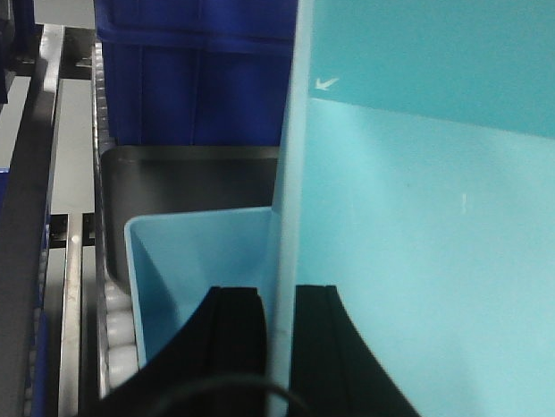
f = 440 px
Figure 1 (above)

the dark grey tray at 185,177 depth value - 57.5 centimeters.
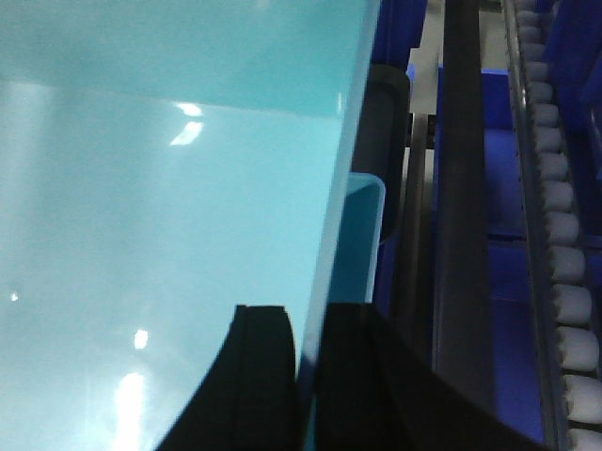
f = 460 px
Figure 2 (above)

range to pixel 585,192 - 43.1 centimeters.
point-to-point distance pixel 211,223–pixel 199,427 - 15.8 centimeters.
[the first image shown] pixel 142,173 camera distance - 57.0 centimeters.
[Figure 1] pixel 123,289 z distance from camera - 44.0 centimeters.
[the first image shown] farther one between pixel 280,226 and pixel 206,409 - Pixel 280,226.
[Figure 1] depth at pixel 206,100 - 56.2 centimeters.
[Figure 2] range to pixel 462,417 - 6.8 centimeters.
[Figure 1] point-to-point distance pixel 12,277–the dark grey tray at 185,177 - 24.4 centimeters.
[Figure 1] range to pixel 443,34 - 21.7 centimeters.
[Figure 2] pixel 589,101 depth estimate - 43.2 centimeters.
